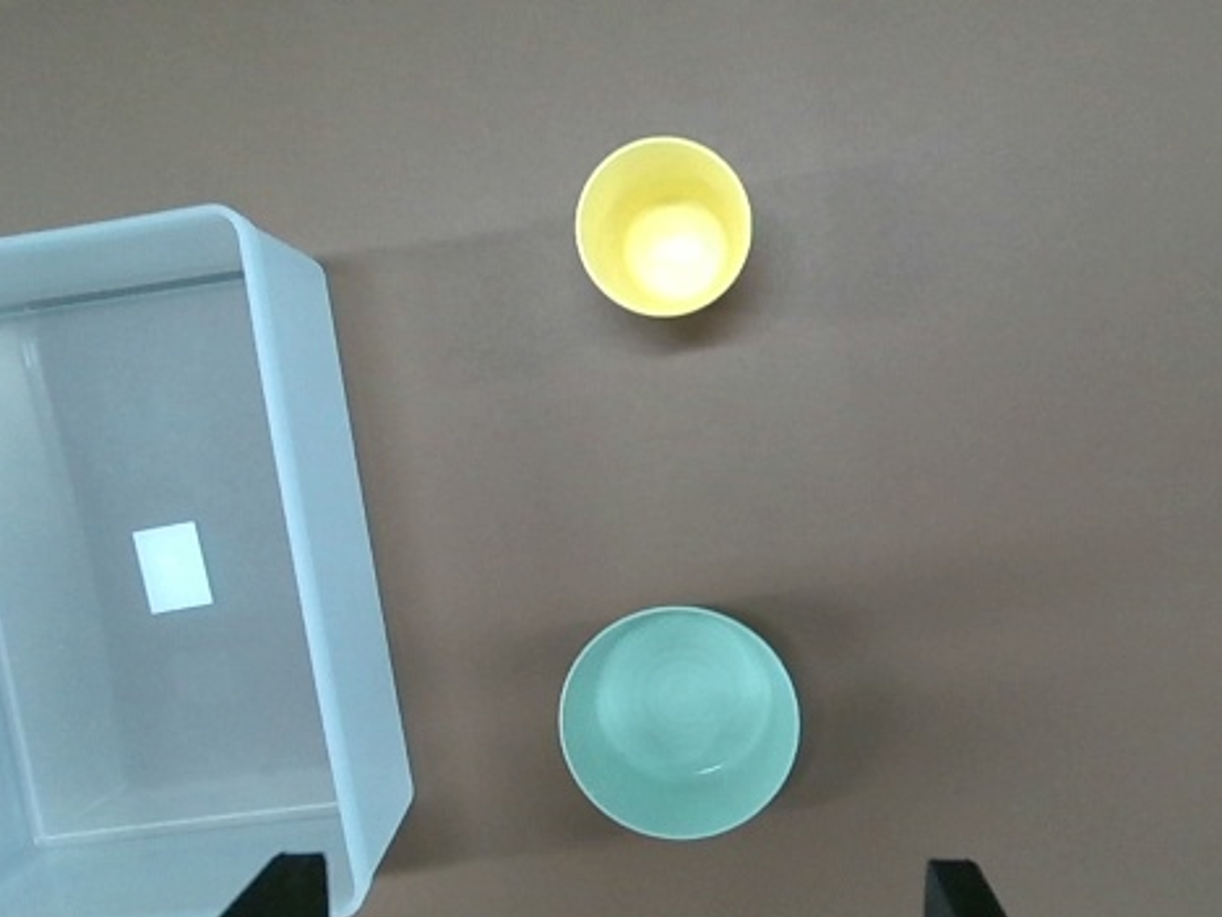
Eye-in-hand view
With the gripper fingers opening to 20 cm, is the bowl at <681, 725> too wide to fit between them?
no
If the robot picked up the cup and carried it over to the bowl at <681, 725>, would it move up or down in the image?
down
